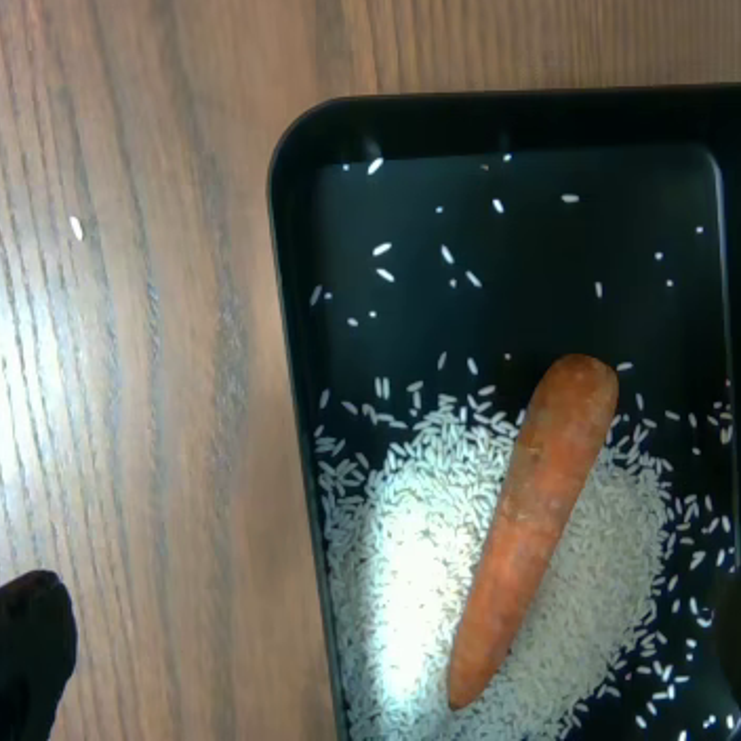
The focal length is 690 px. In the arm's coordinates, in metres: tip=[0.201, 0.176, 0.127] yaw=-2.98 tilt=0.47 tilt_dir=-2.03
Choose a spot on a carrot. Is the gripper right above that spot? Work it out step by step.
Carrot: pixel (567, 422)
Where the gripper would land: (268, 432)
Offset right in the image ≈ 0.093 m
Offset up in the image ≈ 0.005 m
Image right, in the arm's axes = (cos(yaw), sin(yaw)) = (cos(-2.98), sin(-2.98)) = (-0.987, -0.161)
Image up, in the arm's axes = (-sin(yaw), cos(yaw)) = (0.161, -0.987)
Move = offset right × image right + offset up × image up = 0.093 × (-0.987, -0.161) + 0.005 × (0.161, -0.987) = (-0.091, -0.020) m
New position = tip + move = (0.201, 0.176) + (-0.091, -0.020) = (0.110, 0.156) m
Distance to move = √((-0.091)² + (-0.020)²) = 0.093 m
Lined up (within 0.02 m)? 0.093 ≥ 0.02, so no
